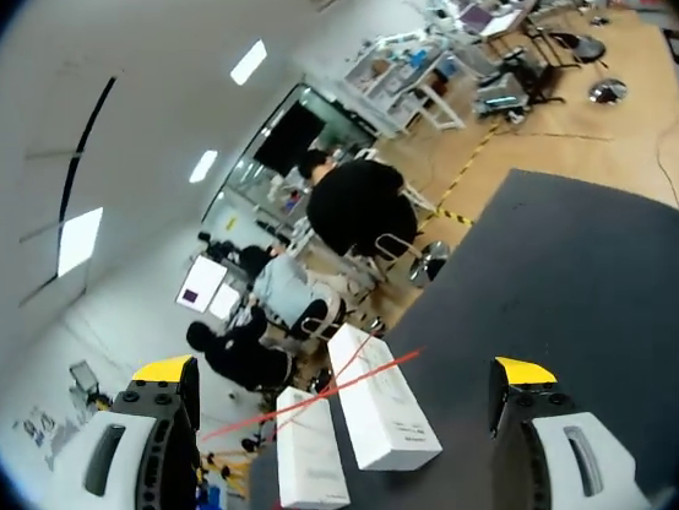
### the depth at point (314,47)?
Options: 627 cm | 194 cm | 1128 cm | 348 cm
348 cm

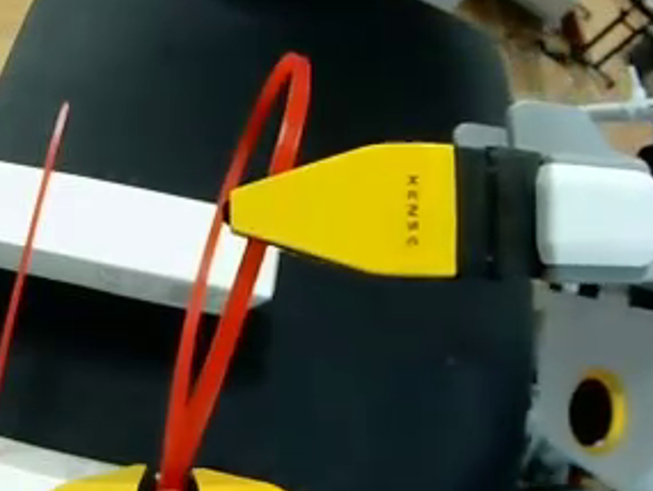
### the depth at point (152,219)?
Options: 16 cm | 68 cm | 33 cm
33 cm

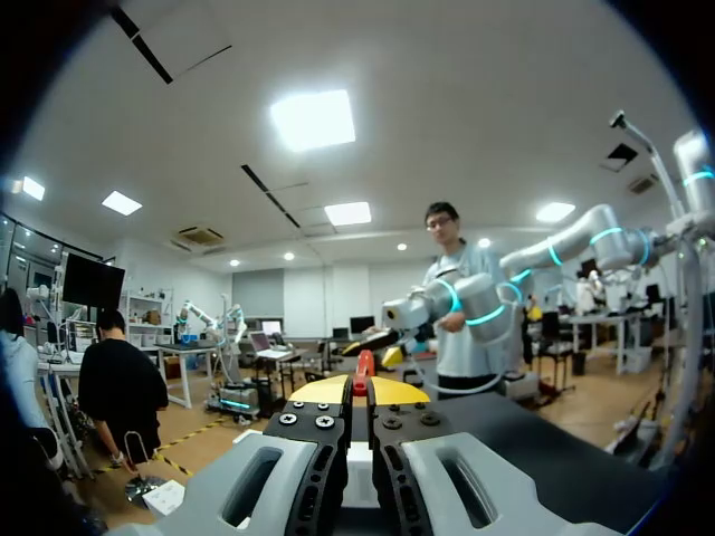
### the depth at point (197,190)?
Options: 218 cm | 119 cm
218 cm

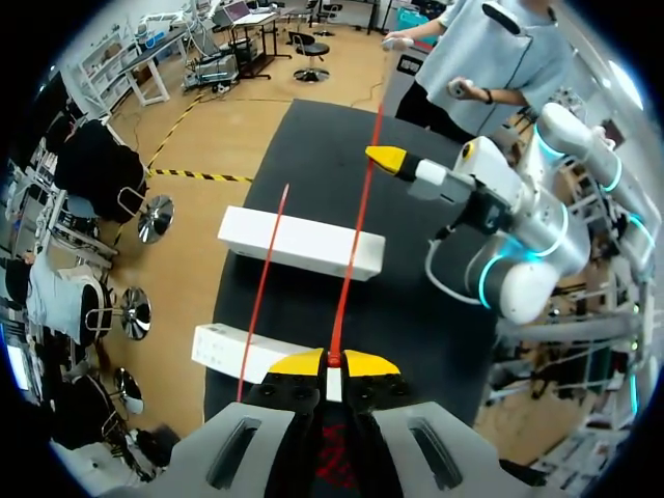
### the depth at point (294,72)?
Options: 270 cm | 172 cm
172 cm

